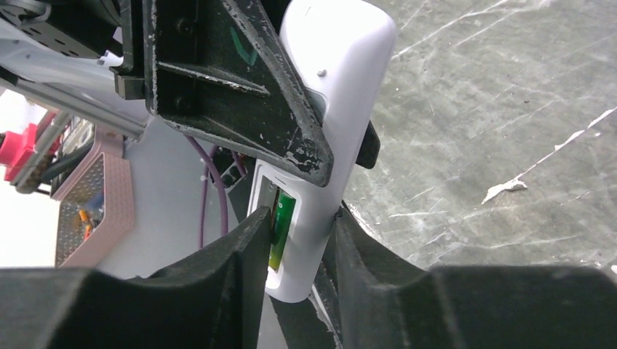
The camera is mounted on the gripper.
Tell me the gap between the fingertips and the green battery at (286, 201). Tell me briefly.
Distance is 0.7 inches.
